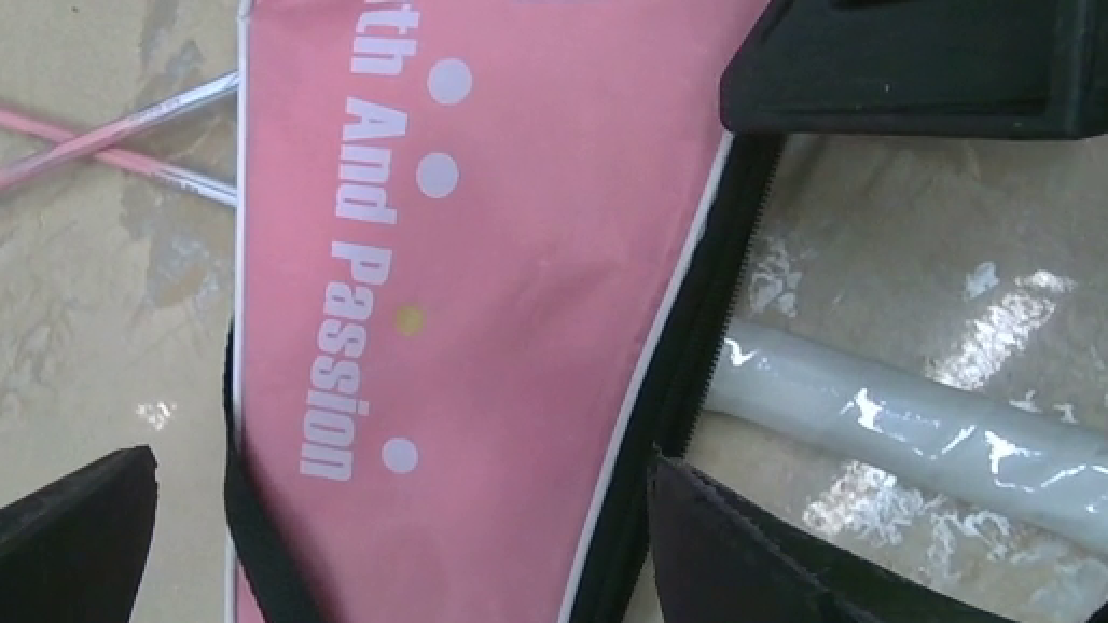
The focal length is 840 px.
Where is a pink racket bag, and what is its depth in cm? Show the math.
Location: (501, 203)
Opposite edges: (238, 303), (725, 321)
Size in pixels = √((725 - 238)² + (321 - 303)²) = 487 px
Real size ≈ 13.3 cm
Depth = focal length · real size / size in pixels = 840 · 13.3 / 487 = 22.9 cm
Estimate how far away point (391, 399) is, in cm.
22.9
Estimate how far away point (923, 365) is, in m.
0.22
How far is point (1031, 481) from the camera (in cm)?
19.1
